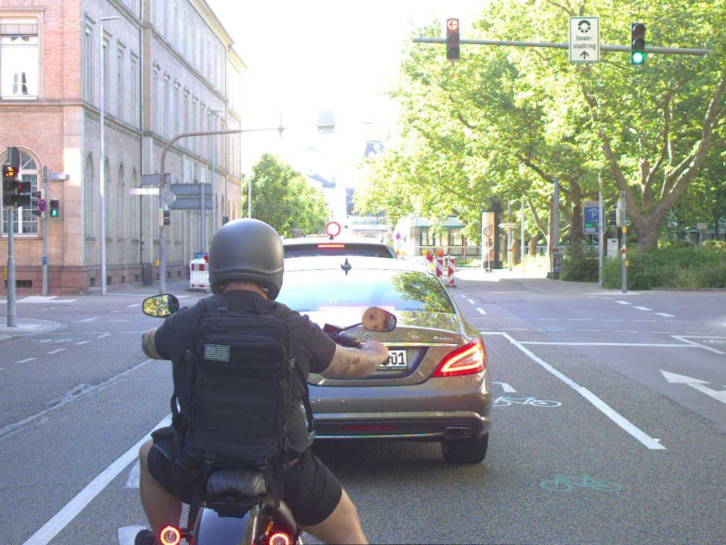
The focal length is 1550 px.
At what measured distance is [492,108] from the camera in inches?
3018

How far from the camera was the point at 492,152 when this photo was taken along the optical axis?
75.1 m

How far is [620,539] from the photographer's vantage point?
26.8 feet

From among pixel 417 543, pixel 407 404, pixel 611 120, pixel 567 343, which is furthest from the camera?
pixel 611 120

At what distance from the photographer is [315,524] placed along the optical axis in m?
5.26

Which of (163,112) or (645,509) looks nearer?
(645,509)

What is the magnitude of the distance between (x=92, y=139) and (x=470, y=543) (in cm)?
4169

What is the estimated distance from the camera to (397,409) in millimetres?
9603

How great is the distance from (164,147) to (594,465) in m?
51.3

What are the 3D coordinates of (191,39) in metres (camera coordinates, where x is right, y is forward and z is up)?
(-7.70, 69.85, 10.39)

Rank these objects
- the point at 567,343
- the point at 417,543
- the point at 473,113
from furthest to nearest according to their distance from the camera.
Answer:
1. the point at 473,113
2. the point at 567,343
3. the point at 417,543

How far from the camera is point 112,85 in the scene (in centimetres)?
5161

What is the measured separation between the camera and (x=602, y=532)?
8.39 meters

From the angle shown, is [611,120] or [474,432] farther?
[611,120]

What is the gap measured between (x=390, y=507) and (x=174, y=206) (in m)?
55.7

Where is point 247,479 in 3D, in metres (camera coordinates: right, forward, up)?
(-0.36, 4.92, -0.65)

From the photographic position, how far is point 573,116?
58241mm

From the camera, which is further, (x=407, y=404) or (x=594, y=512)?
(x=407, y=404)

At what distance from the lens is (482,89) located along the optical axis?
75218mm

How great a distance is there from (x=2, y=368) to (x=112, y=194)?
104ft

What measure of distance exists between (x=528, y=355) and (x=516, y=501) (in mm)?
12242

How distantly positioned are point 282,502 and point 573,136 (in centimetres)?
5494

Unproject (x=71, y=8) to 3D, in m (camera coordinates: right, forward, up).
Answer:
(-9.06, 48.39, 8.13)
